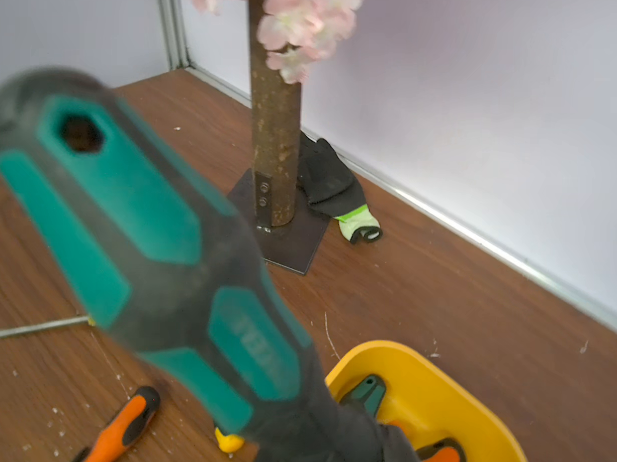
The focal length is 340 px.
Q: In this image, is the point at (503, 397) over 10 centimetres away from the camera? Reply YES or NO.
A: YES
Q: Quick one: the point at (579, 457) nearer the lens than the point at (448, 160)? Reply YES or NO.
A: YES
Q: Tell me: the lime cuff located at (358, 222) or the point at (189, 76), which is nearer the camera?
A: the lime cuff located at (358, 222)
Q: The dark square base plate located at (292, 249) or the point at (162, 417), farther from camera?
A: the dark square base plate located at (292, 249)
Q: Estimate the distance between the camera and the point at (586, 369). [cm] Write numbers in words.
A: thirty-seven centimetres
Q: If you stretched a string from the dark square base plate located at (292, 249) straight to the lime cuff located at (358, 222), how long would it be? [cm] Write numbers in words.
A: ten centimetres
